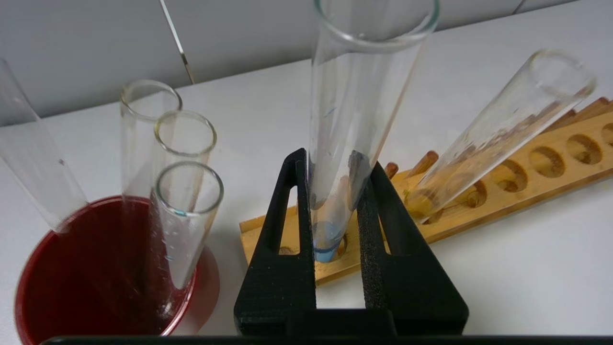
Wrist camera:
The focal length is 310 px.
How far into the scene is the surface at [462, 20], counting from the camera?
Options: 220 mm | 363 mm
363 mm
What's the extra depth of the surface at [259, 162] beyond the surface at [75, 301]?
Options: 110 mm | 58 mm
110 mm
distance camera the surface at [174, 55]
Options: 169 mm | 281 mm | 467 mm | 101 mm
281 mm
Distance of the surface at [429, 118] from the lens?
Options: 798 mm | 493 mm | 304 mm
304 mm
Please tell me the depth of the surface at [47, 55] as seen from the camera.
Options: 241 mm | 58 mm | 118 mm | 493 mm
241 mm
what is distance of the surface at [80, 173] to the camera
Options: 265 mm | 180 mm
265 mm
